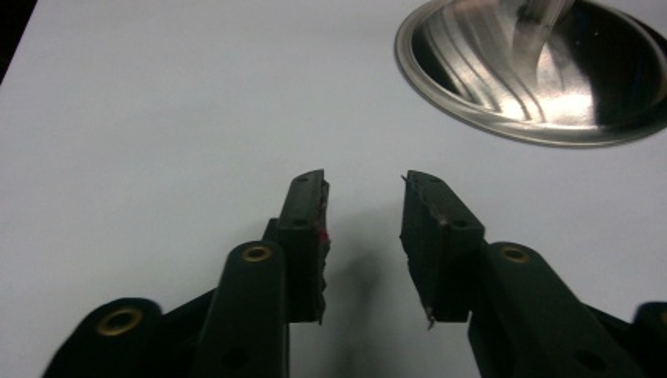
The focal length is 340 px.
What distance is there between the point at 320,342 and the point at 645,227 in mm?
122

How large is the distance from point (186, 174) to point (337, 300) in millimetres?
86

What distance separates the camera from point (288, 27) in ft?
0.711

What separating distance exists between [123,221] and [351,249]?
3.59 inches

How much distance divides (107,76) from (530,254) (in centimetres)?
22.7

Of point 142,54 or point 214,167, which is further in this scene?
point 142,54

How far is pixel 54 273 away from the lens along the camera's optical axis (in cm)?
12.3

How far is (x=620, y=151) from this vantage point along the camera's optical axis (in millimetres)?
143

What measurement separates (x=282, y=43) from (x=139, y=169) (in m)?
0.111

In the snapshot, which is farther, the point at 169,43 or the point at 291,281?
the point at 169,43

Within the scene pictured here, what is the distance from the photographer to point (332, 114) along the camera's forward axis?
0.544 feet

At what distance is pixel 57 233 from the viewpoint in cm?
13.3

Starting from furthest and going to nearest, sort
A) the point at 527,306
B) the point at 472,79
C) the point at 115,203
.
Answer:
the point at 472,79, the point at 115,203, the point at 527,306

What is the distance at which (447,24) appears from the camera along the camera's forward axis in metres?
0.201

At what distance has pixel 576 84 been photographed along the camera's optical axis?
16.3 centimetres

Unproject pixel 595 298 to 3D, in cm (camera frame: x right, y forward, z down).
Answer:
(8.3, 10.8, 3.5)

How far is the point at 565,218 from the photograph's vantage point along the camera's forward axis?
0.412 ft

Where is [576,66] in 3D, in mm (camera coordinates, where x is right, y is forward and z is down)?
(122, 170, -61)

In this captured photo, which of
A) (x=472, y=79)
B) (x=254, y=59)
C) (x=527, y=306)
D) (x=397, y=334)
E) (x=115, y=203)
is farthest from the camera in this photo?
(x=254, y=59)

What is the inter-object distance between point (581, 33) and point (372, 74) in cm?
11.7

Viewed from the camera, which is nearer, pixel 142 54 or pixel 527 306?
pixel 527 306

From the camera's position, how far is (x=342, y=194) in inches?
5.40

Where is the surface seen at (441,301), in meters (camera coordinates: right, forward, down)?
(0.023, 0.073, 0.024)
